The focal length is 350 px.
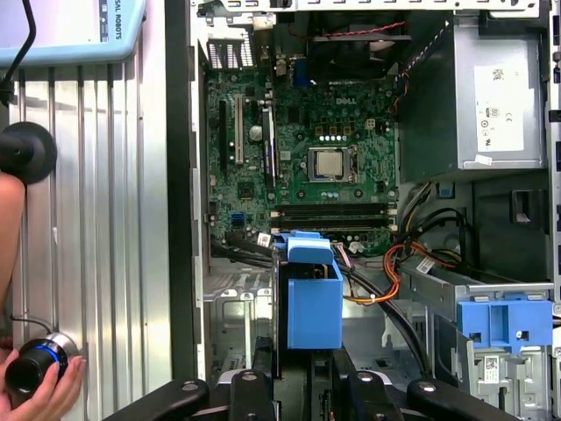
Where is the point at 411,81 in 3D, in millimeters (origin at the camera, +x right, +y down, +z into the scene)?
(157, -161, 414)

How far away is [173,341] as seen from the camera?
293mm

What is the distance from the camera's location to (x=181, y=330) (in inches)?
11.53

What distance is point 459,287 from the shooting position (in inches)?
12.19

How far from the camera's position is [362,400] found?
9.2 centimetres

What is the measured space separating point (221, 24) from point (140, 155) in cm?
21.2

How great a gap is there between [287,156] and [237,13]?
0.615ft

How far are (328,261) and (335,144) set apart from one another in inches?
13.40

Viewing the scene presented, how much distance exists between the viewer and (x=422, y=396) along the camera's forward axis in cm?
10.1

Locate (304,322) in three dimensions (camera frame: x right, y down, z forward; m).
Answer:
(0.009, 0.039, 0.126)

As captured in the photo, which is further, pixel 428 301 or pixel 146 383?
pixel 146 383

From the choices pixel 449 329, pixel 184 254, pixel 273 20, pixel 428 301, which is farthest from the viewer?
pixel 428 301

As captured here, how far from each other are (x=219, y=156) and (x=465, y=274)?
0.335 m

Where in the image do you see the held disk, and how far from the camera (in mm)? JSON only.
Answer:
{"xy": [313, 302], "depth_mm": 126}

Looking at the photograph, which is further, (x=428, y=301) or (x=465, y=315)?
(x=428, y=301)

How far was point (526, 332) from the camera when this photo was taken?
304 millimetres

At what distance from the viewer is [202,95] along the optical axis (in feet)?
1.369

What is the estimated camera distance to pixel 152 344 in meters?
0.467
